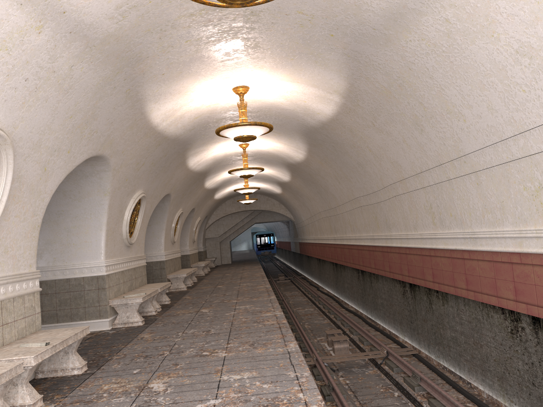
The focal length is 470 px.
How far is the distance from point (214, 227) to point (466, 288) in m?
22.3

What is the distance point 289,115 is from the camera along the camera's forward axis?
32.0 feet

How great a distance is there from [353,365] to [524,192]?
514cm

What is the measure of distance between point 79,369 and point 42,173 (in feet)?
7.68

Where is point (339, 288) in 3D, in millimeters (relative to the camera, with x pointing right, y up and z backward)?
(2419, -3045, -16822)

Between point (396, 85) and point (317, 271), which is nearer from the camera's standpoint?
point (396, 85)

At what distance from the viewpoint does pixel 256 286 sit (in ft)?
44.5

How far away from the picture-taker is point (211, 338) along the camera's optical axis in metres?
6.82

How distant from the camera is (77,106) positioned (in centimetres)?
556

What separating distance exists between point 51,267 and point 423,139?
6.68 meters

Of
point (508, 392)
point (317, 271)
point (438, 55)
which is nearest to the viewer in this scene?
point (438, 55)

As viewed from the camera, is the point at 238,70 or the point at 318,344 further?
the point at 318,344

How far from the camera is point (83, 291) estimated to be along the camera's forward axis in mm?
8442

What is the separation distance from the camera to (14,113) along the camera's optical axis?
4540mm

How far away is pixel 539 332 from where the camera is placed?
5117 millimetres

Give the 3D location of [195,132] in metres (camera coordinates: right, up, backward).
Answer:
(-1.65, 1.53, -10.17)

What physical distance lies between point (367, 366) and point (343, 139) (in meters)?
4.41

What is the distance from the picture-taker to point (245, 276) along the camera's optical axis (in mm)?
17651

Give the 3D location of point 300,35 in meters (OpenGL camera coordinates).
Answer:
(0.37, 2.15, -6.03)

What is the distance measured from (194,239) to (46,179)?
16.6 meters

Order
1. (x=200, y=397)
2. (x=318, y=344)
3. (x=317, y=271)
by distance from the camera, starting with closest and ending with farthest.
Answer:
(x=200, y=397) → (x=318, y=344) → (x=317, y=271)

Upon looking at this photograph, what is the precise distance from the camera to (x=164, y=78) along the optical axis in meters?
6.69

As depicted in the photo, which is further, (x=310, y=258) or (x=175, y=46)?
(x=310, y=258)
